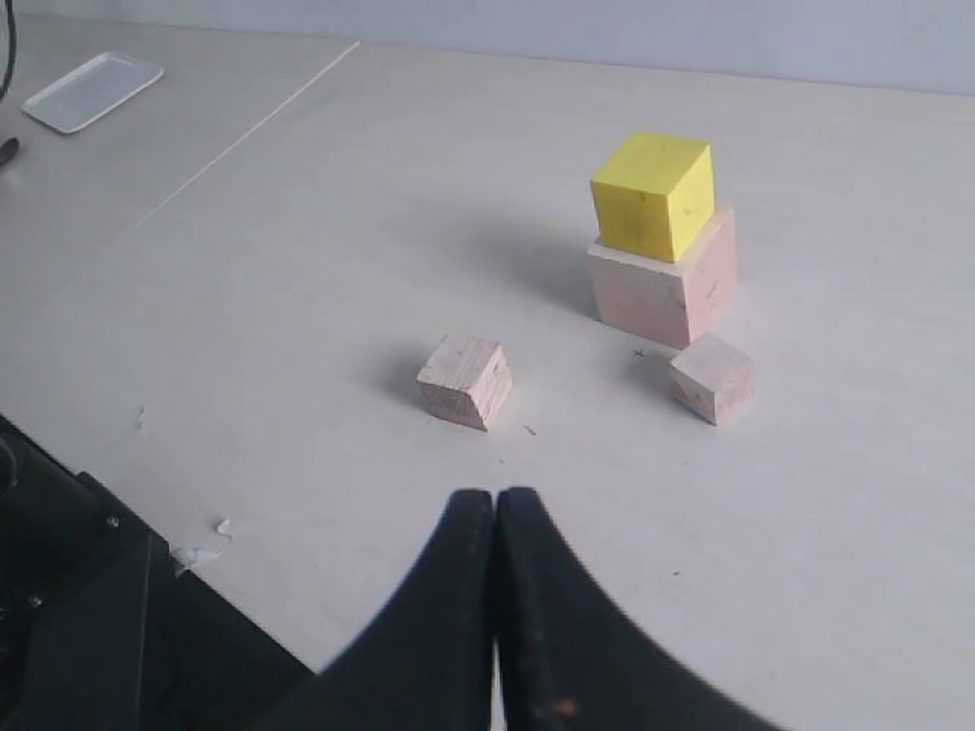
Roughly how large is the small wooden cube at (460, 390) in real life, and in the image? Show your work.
True size ~ 6.9 cm
Edges: (446, 418), (485, 341)
Size in pixels = sqrt((485 - 446)**2 + (418 - 341)**2) = 86 px
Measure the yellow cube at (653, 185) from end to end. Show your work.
True size ~ 8.6 cm
Edges: (653, 134), (653, 256)
Size in pixels = 256 - 134 = 122 px
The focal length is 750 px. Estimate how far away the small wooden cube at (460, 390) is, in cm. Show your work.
Depth = focal length * true size / size in pixels = 750 * 6.9 / 86 = 60.2 cm
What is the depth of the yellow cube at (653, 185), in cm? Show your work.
Depth = focal length * true size / size in pixels = 750 * 8.6 / 122 = 52.9 cm
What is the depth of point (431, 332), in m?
0.670
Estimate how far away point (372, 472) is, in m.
0.582
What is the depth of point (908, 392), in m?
0.501
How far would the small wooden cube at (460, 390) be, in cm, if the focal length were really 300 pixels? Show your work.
Depth = focal length * true size / size in pixels = 300 * 6.9 / 86 = 24.1 cm
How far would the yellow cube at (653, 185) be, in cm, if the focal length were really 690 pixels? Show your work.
Depth = focal length * true size / size in pixels = 690 * 8.6 / 122 = 48.6 cm
